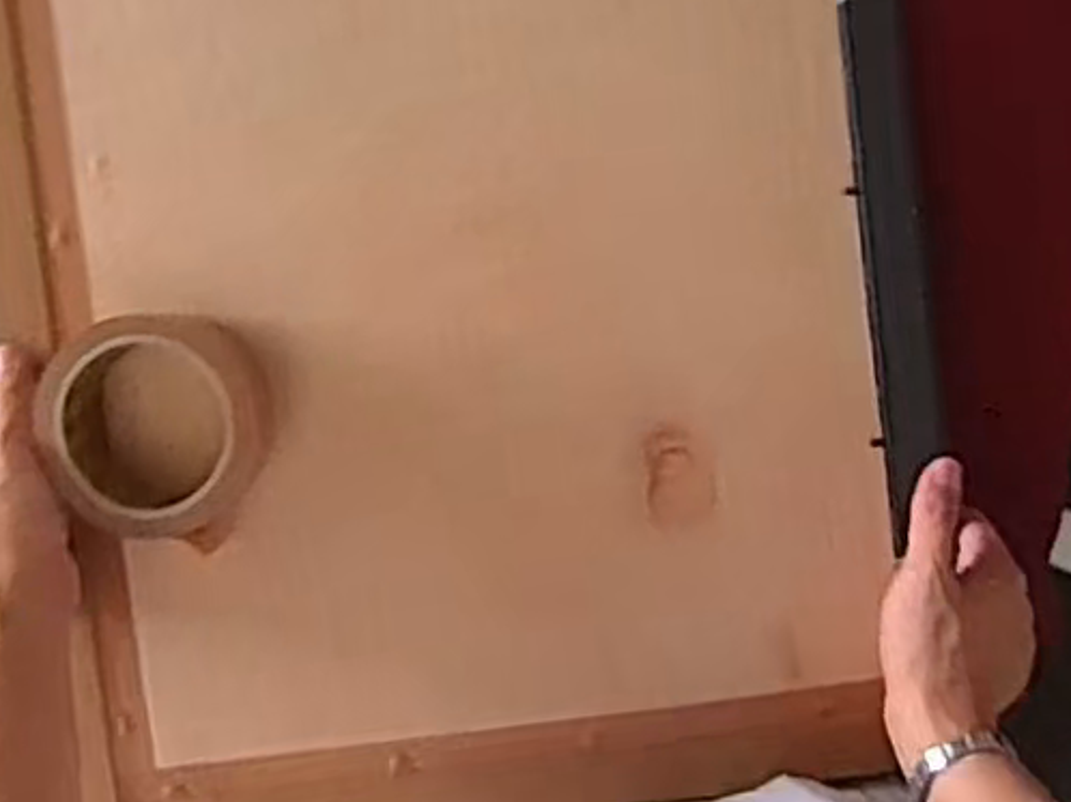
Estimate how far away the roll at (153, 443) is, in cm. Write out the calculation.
Edges: (37, 430), (272, 430)
Actual span ≈ 11.0 cm
Span in the image = 272 - 37 = 235 px
Focal length ≈ 1280 px
Depth = focal length * actual span / span in the image = 1280 * 11.0 / 235 = 59.9 cm
